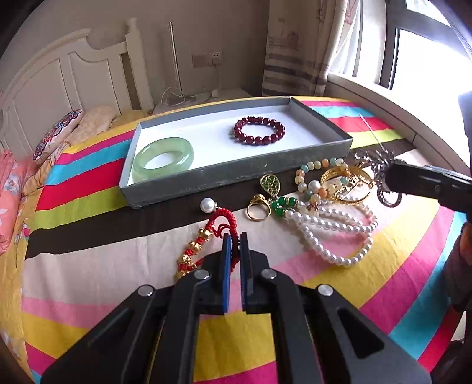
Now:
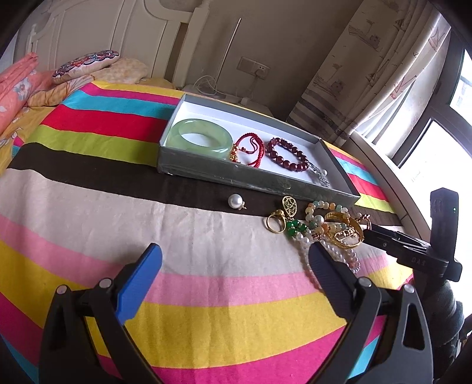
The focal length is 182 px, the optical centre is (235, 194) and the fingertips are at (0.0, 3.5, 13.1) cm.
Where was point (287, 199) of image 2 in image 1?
[265, 178]
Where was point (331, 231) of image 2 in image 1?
[331, 193]
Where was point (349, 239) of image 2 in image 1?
[356, 191]
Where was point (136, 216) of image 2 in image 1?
[125, 258]
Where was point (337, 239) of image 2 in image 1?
[339, 198]
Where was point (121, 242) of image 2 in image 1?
[120, 284]
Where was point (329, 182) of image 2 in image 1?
[314, 138]
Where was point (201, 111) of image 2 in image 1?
[161, 129]
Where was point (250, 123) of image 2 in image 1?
[211, 117]
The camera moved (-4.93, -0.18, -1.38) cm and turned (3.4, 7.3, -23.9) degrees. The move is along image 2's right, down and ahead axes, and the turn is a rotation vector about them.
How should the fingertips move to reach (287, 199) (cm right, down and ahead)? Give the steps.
In image 1: (265, 178)
Lens distortion: small
Without the rotation = (265, 178) rotated by (-3.4, -7.3, 23.9) degrees = (244, 197)
Shift in x = 244 - 287 = -43 px
Pixels from centre = 244 - 235 = 9 px
Depth = (focal length · move right - pixels from centre · move ahead) / shift = (182 · (-4.93) - 9 · (-1.38)) / (-43) = (-897.26 - (-12.42)) / (-43) = -884.84 / (-43) = 20.6 cm
Right of the camera ≈ 6.1 cm
Down from the camera ≈ 0.5 cm
Offset = (right, down, depth) - fingertips = (6.1, 0.5, 20.6) - (0.0, 3.5, 13.1) = (6.1, -3.0, 7.5) cm
Between the fingers? no
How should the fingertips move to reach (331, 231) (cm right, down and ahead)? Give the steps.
In image 1: (331, 193)
Lens distortion: too large to triangulate
Depth by eye ≈ 18.4 cm
Right of the camera ≈ 11.0 cm
Down from the camera ≈ 4.2 cm
Offset = (right, down, depth) - fingertips = (11.0, 4.2, 18.4) - (0.0, 3.5, 13.1) = (11.0, 0.7, 5.3) cm
Between the fingers? no
